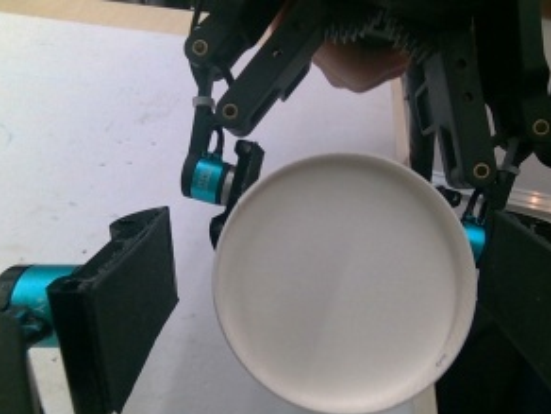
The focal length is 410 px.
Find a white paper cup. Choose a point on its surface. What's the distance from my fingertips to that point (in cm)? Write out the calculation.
Where the fingertips would meet: pixel (325, 253), depth ≈ 11.4 cm
White paper cup: pixel (344, 275), depth ≈ 8.3 cm
Forward = object depth - fingertip depth = 8.3 - 11.4 = -3.1 cm
Right of the fingertips ≈ 0.1 cm
Down from the fingertips ≈ 0.2 cm
Total distance = sqrt(forward^2 + right^2 + down^2) = sqrt((-3.1)^2 + 0.1^2 + 0.2^2) = 3.1 cm
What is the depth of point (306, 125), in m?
0.356
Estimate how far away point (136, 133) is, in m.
0.333
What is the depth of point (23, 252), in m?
0.248
